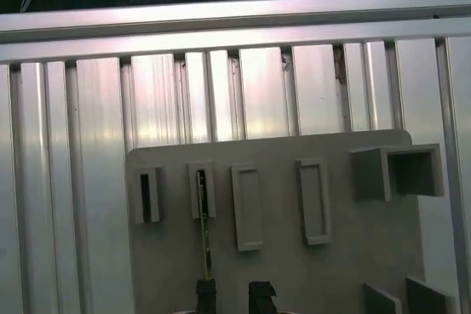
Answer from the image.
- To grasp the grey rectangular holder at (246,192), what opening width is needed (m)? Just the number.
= 0.018
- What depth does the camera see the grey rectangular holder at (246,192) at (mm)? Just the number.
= 229
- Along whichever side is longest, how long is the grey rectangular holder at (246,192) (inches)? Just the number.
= 2.2
